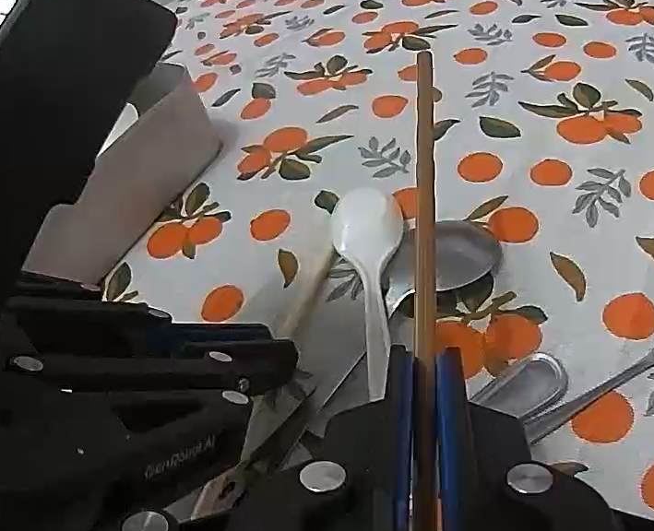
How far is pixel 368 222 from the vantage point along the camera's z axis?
0.239 meters

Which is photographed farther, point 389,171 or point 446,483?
point 389,171

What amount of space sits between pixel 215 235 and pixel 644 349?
0.206 m

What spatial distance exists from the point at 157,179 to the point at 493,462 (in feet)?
0.857

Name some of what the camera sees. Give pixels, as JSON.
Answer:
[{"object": "dark chopstick", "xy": [425, 195]}]

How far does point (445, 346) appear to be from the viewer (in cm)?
20.5

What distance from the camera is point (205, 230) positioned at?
0.956 feet

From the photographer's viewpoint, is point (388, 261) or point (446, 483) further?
point (388, 261)

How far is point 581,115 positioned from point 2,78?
269 mm

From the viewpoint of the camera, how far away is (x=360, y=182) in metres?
0.281

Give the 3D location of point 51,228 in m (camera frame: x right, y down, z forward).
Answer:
(-0.138, -0.016, 0.258)

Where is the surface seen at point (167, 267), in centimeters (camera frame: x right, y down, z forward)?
(-8.1, 0.2, 28.1)

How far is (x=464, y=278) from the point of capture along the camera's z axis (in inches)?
8.54

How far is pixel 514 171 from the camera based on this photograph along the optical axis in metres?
0.253

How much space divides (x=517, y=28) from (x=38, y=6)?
1.117 feet

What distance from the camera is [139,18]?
8.9 cm

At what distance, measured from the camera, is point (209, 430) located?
0.396 ft

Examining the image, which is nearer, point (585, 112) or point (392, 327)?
point (392, 327)
